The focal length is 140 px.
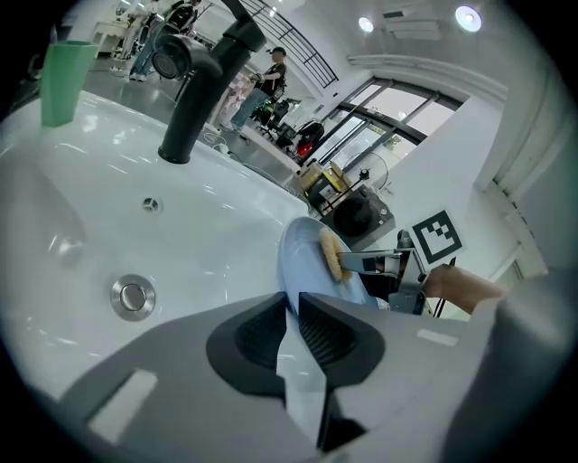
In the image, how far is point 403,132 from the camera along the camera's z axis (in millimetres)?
2080

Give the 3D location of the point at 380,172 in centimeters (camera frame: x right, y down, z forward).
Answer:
(175.6, -108.0, 226.1)

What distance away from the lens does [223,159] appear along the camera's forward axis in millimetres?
205

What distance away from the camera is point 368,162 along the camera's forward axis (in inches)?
102.39

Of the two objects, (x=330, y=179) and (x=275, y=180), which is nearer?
(x=275, y=180)

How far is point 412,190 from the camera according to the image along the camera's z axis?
5.557 feet

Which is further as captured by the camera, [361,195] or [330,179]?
[330,179]

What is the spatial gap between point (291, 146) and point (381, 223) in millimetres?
3780

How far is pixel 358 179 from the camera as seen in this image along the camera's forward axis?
266.5 centimetres

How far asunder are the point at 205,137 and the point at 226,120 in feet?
4.013

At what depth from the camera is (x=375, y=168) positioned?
2.403m

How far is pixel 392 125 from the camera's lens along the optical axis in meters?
2.237

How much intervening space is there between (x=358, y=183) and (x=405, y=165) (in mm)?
927

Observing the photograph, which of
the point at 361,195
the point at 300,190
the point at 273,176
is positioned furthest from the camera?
the point at 300,190

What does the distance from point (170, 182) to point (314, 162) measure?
2.842 m

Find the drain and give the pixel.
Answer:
[132,296]

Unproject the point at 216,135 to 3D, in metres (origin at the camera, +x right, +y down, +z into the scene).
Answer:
(-0.868, -1.090, 1.308)

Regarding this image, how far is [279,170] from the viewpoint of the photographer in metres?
2.208
